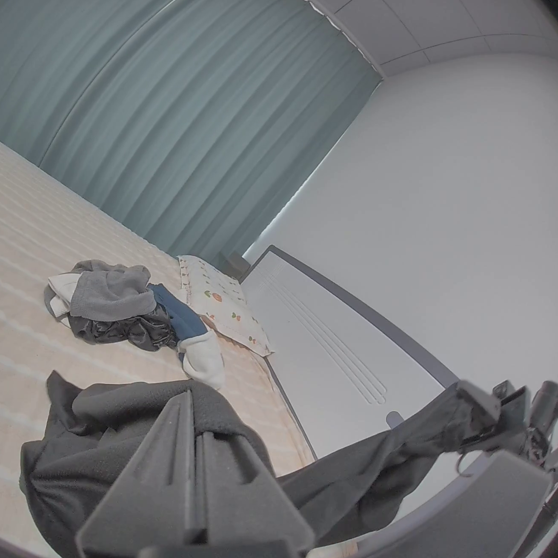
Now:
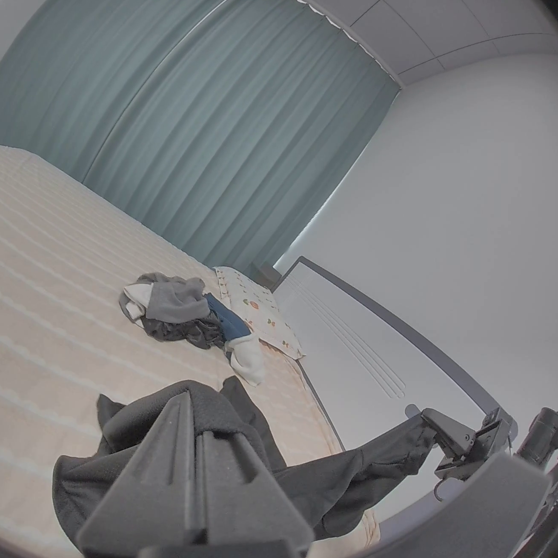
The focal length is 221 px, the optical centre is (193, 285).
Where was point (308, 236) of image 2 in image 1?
[280, 225]
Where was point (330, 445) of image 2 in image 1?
[302, 455]
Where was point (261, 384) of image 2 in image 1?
[221, 389]
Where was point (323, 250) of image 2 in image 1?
[296, 239]
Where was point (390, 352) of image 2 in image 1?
[368, 351]
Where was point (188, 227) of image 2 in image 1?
[152, 213]
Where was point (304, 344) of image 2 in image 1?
[273, 340]
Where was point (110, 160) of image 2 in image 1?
[69, 141]
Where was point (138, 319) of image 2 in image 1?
[64, 317]
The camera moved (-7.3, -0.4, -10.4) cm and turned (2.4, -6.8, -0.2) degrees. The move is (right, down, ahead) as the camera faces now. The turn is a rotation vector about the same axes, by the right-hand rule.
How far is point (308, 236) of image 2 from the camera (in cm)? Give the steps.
In image 1: (280, 225)
Lens distortion: too large to triangulate
Depth ≈ 155.3 cm
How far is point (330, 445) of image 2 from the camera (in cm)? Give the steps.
In image 1: (302, 455)
Lens distortion: too large to triangulate
Depth ≈ 54.2 cm
